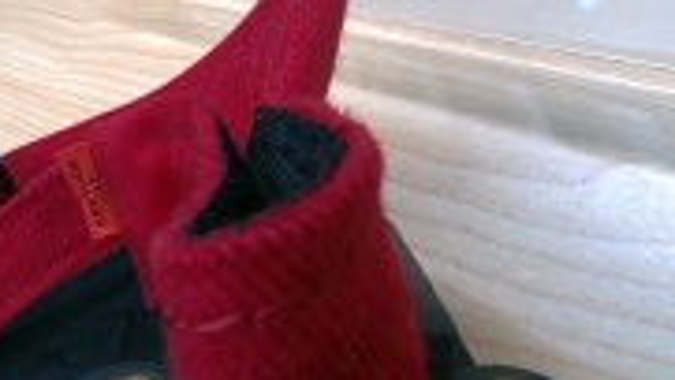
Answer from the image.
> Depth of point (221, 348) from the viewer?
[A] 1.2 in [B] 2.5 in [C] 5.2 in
B
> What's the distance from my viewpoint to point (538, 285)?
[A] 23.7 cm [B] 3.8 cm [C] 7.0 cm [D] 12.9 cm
A
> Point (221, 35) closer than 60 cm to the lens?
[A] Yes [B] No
A
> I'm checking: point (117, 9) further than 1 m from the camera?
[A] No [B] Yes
A
